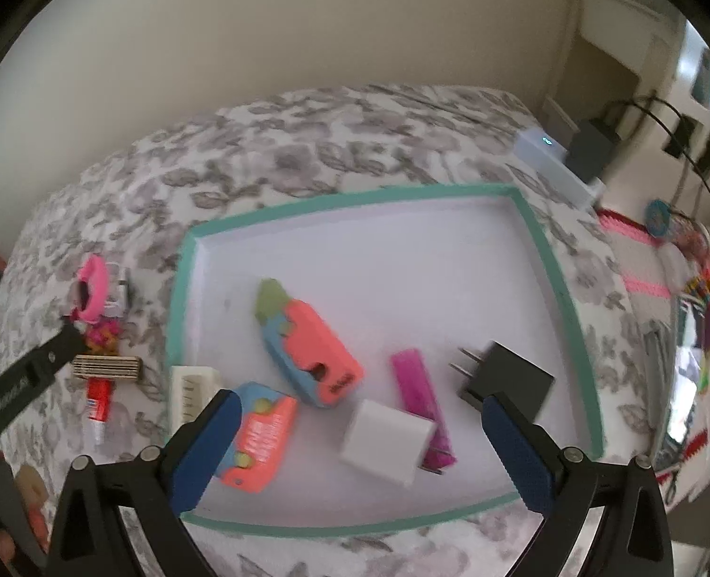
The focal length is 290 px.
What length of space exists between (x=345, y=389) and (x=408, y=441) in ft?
0.157

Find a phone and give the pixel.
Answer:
(682, 395)

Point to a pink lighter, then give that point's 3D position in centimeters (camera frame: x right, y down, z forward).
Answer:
(420, 400), at (4.1, 6.9, 16.8)

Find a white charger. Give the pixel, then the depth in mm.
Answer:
(387,442), 142 mm

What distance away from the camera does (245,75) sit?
361 millimetres

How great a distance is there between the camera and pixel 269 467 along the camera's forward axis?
0.491 ft

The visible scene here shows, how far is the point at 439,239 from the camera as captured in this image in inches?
9.08

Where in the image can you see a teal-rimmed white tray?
(562,300)

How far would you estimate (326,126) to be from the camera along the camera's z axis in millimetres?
320

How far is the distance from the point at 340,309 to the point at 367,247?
0.056 m

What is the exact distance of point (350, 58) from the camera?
35.4cm

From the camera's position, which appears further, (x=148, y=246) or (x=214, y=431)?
(x=148, y=246)

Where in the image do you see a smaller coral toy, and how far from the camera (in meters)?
(260, 440), 0.151 meters

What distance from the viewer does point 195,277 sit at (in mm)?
224

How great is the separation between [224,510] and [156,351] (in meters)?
0.145

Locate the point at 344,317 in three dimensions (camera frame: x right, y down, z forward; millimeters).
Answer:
(-7, 21, 207)

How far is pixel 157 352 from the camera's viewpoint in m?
0.209

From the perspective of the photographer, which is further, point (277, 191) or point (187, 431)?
point (277, 191)

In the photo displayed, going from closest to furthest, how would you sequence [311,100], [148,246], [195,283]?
[195,283]
[148,246]
[311,100]

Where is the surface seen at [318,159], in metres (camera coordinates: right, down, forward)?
(-0.038, -0.137, 0.284)

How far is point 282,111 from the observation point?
35.1 centimetres

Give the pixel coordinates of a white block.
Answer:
(191,390)

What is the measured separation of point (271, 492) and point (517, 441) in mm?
164
